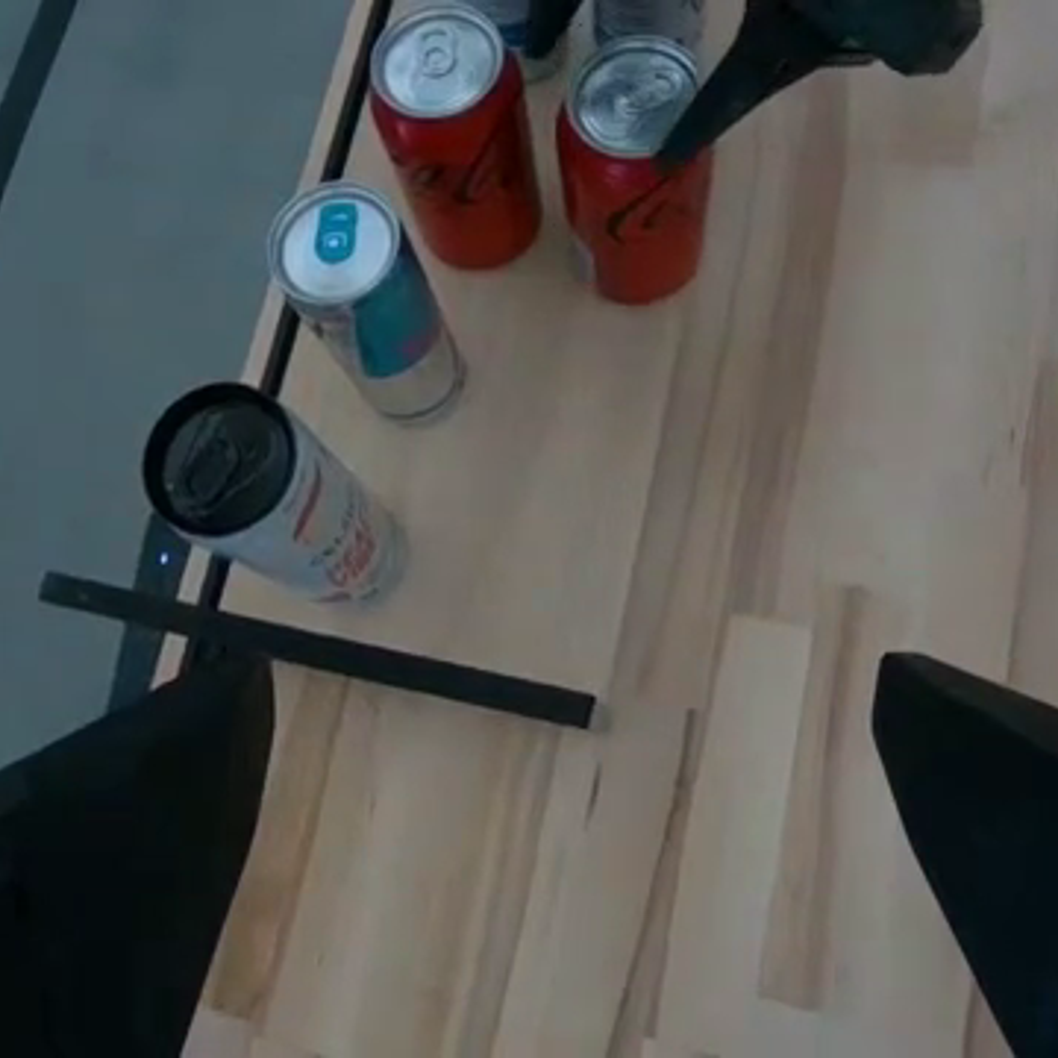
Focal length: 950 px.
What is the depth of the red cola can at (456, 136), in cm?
40.9
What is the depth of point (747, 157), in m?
0.540
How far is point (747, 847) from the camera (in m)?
0.456
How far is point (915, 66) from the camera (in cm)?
27.3
